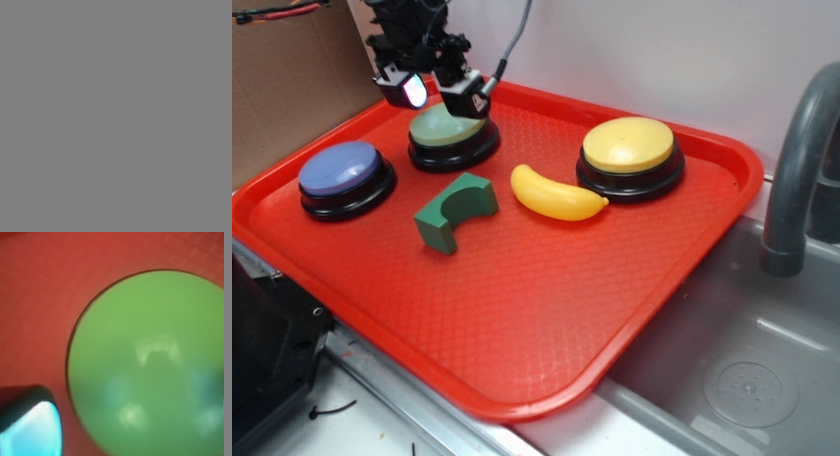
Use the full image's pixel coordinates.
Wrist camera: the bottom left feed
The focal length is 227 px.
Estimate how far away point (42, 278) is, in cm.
11.9
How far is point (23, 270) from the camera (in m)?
0.119
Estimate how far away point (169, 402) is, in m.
0.074
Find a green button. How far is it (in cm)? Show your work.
Pixel: (162, 369)
Edge pixels: (71, 339), (223, 393)
Apparent span = √((223 - 71)² + (393 - 339)²) = 161 px
Actual span ≈ 5.6 cm
Distance = focal length × actual span / apparent span = 227 × 5.6 / 161 = 7.9 cm
